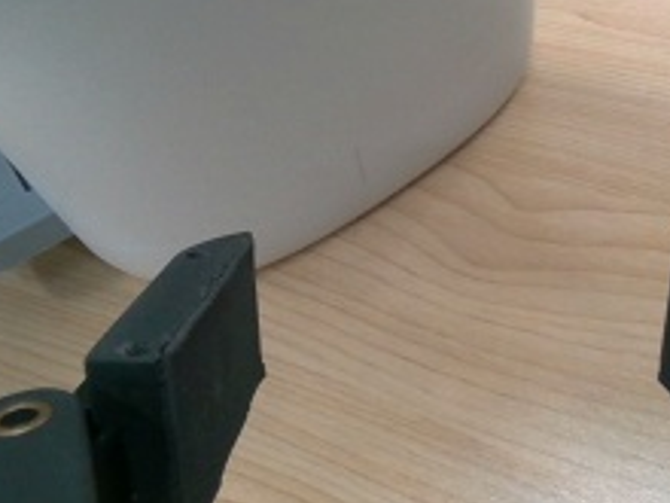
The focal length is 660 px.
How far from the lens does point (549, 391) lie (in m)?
0.153

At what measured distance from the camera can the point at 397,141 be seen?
0.633 feet

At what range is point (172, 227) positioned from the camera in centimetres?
18.1

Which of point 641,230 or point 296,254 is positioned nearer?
point 641,230

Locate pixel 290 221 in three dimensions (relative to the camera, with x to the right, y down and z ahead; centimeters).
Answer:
(-1.2, -0.9, 19.0)

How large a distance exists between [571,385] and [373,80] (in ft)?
0.306

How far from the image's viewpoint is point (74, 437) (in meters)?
0.065

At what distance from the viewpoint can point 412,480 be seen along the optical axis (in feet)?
0.486

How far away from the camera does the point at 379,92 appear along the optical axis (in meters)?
0.180

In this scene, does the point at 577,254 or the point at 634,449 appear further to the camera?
the point at 577,254

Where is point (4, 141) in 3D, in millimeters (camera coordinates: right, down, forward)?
(-81, -27, 171)

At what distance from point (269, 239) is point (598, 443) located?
10.2cm

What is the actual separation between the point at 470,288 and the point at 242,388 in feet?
0.330

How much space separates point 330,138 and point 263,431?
0.078 metres

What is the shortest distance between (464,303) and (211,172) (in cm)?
7.4

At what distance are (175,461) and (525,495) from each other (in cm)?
9.4

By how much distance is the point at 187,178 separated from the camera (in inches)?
6.72

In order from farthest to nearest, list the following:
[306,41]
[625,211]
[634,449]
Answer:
[625,211] → [306,41] → [634,449]

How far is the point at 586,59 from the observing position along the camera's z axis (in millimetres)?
233

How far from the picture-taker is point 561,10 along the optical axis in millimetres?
258

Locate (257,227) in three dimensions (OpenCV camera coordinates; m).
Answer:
(-0.021, -0.007, 0.187)

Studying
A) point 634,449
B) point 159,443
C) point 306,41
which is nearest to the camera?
point 159,443

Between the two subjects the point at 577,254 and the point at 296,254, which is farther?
the point at 296,254
